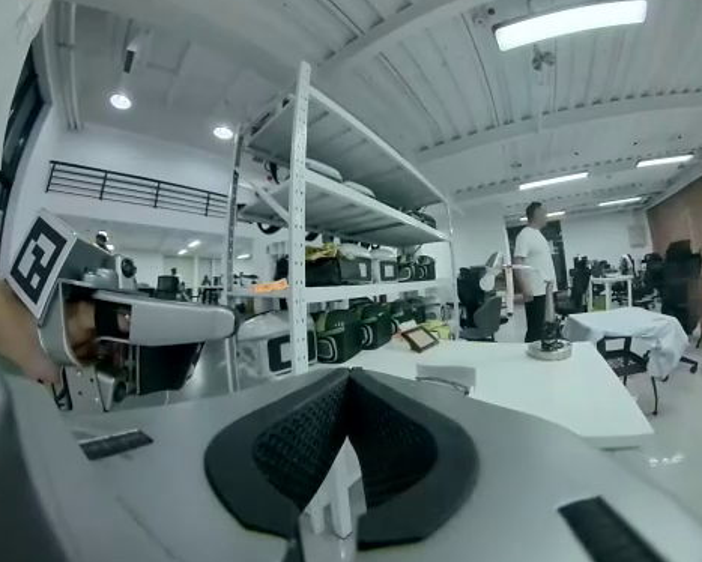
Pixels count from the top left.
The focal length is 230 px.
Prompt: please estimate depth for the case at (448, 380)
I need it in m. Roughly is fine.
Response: In this image, the depth of the case at (448, 380) is roughly 0.5 m.

